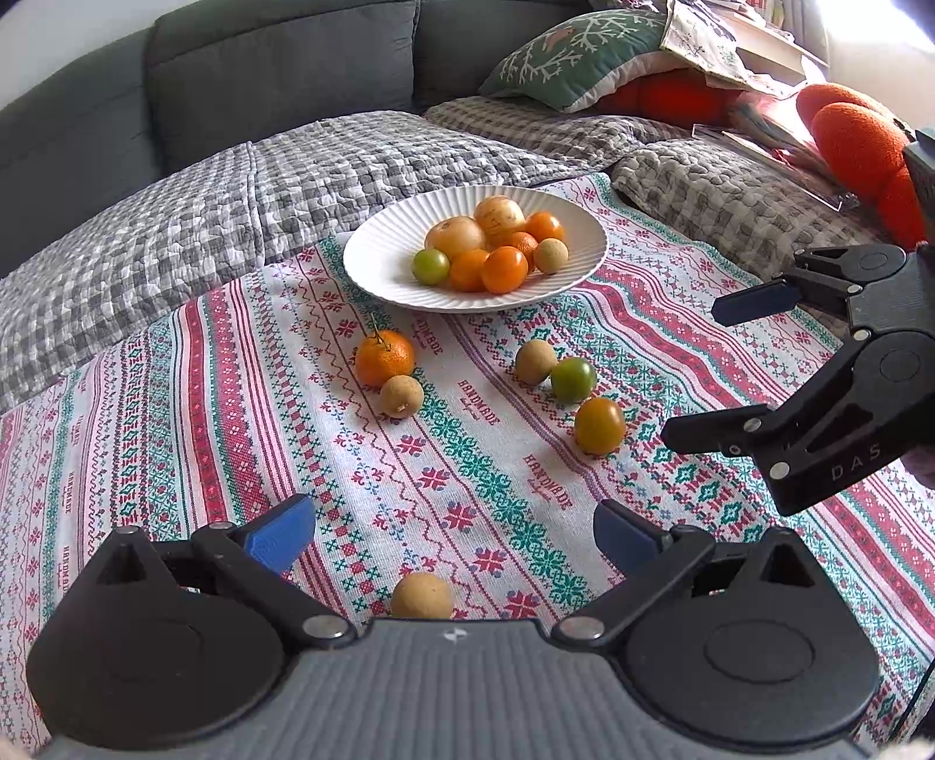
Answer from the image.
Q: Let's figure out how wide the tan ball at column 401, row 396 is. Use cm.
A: 2.6
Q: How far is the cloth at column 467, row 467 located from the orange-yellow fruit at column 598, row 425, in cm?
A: 7.4
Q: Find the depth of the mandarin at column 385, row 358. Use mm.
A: 263
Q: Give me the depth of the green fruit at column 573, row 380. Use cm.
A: 24.8
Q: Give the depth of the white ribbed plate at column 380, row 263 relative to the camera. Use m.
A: 0.339
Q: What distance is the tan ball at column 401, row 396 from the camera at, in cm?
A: 25.1
